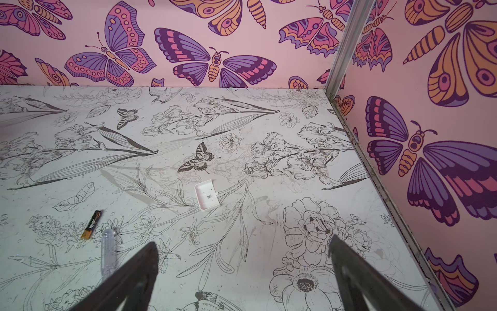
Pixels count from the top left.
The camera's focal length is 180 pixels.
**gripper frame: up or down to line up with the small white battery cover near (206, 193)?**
down

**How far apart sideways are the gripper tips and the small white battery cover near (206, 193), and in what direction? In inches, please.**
2.7 inches left

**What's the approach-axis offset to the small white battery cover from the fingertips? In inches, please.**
8.0 inches

